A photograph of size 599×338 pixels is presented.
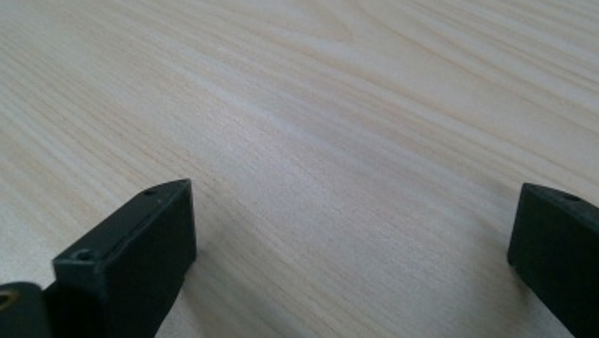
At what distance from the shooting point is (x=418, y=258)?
0.322 ft

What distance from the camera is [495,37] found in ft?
0.452

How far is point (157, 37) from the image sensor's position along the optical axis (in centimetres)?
14.3

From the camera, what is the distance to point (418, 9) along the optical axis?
0.147 m

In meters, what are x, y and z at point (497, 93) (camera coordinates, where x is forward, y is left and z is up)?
(0.125, -0.071, 0.027)

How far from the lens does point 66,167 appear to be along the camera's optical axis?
0.382 feet

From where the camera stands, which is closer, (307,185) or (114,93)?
(307,185)

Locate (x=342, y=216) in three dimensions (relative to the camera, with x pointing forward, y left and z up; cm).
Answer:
(10.5, -1.3, -1.4)

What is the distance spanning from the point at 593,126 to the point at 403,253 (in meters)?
0.082

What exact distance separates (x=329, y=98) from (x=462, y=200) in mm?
56

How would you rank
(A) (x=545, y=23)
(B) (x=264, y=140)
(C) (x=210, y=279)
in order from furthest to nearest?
(A) (x=545, y=23), (B) (x=264, y=140), (C) (x=210, y=279)

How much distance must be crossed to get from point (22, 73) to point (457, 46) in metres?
0.164

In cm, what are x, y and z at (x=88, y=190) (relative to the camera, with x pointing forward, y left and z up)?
(11.2, 6.4, -0.7)

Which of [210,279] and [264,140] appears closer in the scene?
[210,279]

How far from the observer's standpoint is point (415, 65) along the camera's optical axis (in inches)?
5.20

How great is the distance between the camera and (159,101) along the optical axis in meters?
0.128

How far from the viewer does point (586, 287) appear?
0.204ft

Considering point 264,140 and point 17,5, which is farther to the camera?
point 17,5

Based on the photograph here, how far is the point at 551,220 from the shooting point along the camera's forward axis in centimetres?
7.0

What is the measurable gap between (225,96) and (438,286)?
0.092 meters

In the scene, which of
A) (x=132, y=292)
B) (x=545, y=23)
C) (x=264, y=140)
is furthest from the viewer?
(x=545, y=23)

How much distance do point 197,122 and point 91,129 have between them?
0.035 m

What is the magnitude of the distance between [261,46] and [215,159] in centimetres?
5.1
